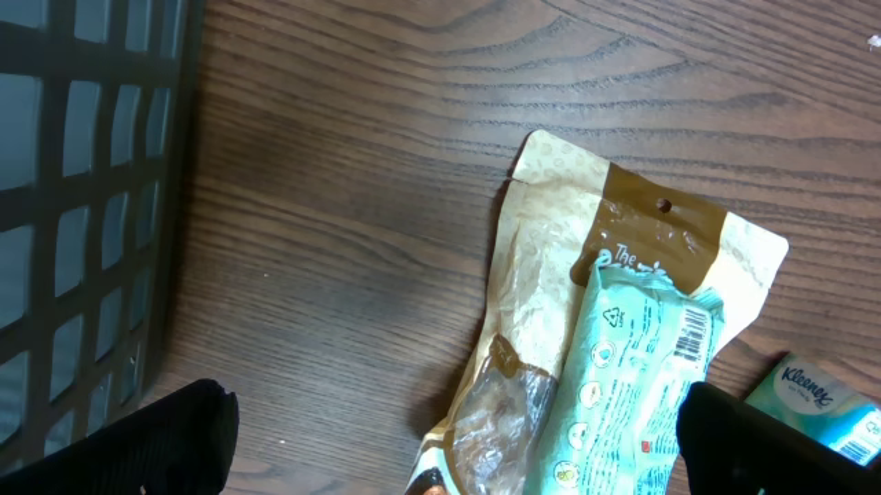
<question>Hit the printed barcode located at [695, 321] from its left side, as seen in the image: would it move toward the picture's middle?</question>
<answer>No.</answer>
<question>In standard image coordinates, where y grows downward, which of the printed barcode or the brown paper pouch has the smaller y value?</question>
<answer>The brown paper pouch.</answer>
<question>Want the printed barcode closer to the image centre? Push it from which side, right or left?</question>
<answer>Right.</answer>
<question>Going to the brown paper pouch and then back again, does the gripper move leftward first, in the camera's view?</question>
<answer>No.</answer>
